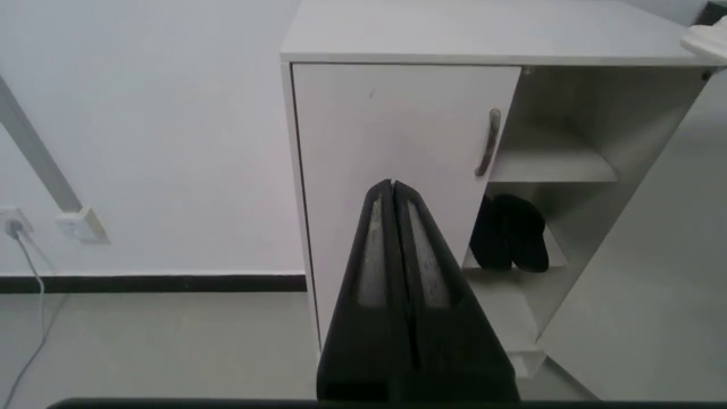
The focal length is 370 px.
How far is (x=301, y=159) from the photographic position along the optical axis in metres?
0.436

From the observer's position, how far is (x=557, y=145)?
25.17 inches

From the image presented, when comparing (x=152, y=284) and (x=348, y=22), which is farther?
(x=152, y=284)

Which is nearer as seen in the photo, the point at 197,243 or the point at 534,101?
the point at 534,101

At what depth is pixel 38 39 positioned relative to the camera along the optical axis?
0.608 meters

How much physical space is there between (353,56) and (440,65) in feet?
0.292

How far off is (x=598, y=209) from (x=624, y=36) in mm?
296

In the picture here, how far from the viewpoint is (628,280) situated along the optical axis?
58.5 cm

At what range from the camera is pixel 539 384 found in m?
0.893

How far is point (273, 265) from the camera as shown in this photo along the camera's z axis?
0.983 meters

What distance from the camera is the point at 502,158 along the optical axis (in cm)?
59.3

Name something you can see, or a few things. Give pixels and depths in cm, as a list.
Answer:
- shelf [557,159]: 59.5 cm

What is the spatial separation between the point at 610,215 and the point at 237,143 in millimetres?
678

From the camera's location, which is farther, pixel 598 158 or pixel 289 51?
pixel 598 158

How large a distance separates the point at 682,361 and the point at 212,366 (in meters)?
0.925

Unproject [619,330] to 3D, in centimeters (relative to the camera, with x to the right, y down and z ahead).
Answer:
(44.4, 20.8, 63.1)

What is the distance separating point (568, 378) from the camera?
0.899 meters

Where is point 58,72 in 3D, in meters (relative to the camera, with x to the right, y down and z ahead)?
(-0.523, -0.237, 0.642)
